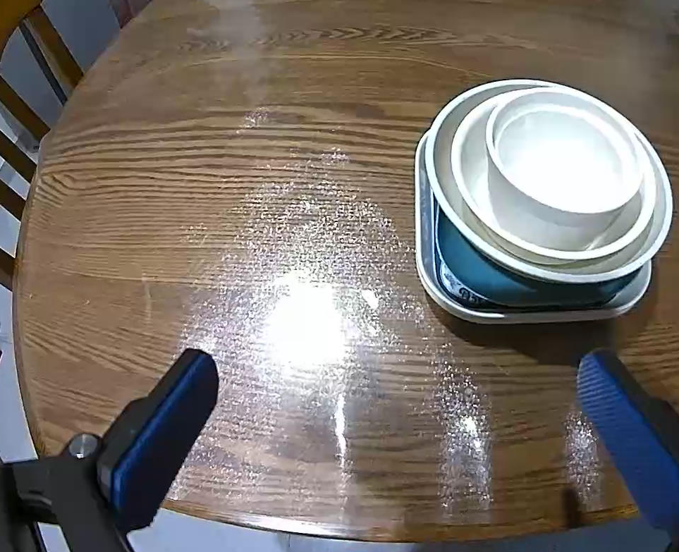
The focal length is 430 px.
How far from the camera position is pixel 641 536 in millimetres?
671

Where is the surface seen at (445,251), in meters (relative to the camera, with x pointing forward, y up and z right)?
(0.208, 0.012, 0.052)

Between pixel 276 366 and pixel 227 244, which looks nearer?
pixel 276 366

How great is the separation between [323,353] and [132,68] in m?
0.36

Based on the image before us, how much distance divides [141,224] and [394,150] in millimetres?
185

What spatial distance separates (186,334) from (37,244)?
171 mm

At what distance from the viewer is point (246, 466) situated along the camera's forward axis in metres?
0.20

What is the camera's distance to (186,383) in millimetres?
99

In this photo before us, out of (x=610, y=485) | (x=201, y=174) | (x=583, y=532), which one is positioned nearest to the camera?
(x=610, y=485)

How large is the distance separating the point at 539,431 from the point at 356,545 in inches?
30.20

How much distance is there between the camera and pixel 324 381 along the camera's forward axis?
0.22 metres

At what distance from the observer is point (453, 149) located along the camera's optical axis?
0.645 ft

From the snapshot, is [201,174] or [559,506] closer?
[559,506]

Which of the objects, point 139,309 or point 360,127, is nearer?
point 139,309

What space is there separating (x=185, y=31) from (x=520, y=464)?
49.3cm

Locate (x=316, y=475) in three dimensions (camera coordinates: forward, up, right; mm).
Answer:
(199, -99, -14)

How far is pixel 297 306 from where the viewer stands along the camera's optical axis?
9.46 inches

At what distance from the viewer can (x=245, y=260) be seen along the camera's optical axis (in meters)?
0.26

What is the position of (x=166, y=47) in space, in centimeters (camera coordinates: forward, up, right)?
(38.8, 23.4, -19.4)

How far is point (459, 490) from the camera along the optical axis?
0.19 m

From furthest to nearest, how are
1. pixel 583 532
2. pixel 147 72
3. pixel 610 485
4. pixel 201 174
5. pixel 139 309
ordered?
pixel 583 532, pixel 147 72, pixel 201 174, pixel 139 309, pixel 610 485

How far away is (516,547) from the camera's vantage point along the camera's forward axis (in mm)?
728

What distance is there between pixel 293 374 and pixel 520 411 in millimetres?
118
